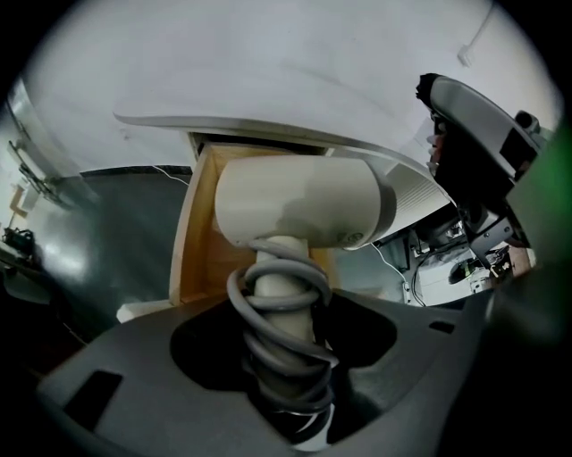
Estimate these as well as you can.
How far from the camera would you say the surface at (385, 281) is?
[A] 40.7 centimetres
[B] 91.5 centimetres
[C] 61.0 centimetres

B

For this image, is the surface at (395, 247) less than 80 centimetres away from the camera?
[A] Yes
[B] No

B

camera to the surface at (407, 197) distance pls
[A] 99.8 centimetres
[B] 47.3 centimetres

B

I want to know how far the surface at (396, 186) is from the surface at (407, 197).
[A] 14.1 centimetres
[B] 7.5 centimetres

B

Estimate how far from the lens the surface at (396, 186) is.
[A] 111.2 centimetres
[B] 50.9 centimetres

B

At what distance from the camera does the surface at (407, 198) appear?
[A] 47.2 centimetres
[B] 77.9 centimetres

A

